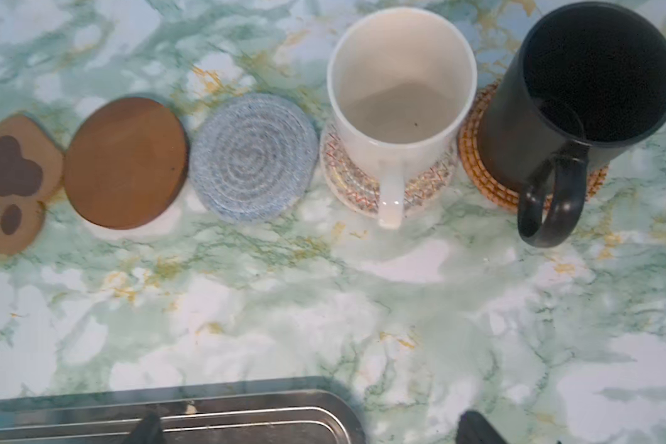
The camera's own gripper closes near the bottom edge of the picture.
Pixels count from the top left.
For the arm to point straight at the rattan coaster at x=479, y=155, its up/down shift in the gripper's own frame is 3.0 centimetres down.
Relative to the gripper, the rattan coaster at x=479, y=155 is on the right.
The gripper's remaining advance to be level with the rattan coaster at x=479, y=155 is 24.2 centimetres.
